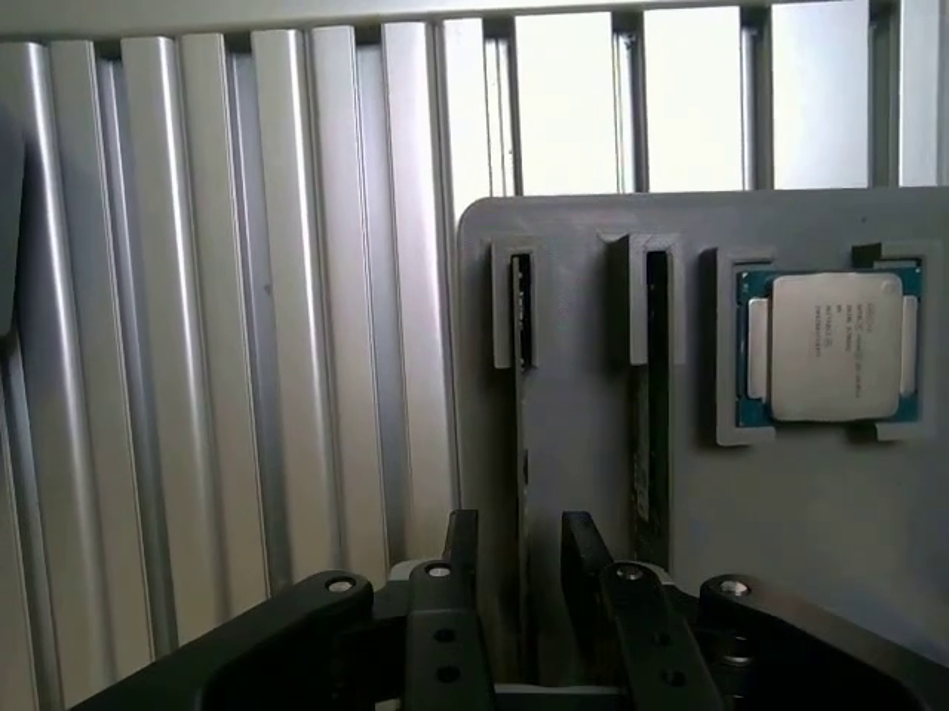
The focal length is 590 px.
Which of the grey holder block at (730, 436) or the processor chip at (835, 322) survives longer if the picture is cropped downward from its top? the grey holder block
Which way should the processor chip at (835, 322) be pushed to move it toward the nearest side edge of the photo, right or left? right
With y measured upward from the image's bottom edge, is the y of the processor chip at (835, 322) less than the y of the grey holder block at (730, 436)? no
